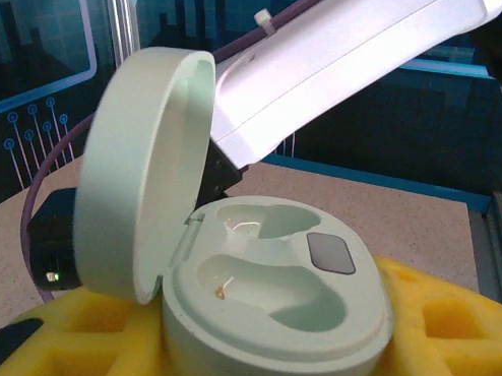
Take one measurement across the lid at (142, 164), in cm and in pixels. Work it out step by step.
Real size ≈ 3.9 cm
Edge pixels: (116, 296), (166, 48)
Size in the image = sqrt((166 - 116)^2 + (296 - 48)^2) = 253 px
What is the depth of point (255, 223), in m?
0.09
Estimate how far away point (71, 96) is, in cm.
72.3
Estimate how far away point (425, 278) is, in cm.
7.4
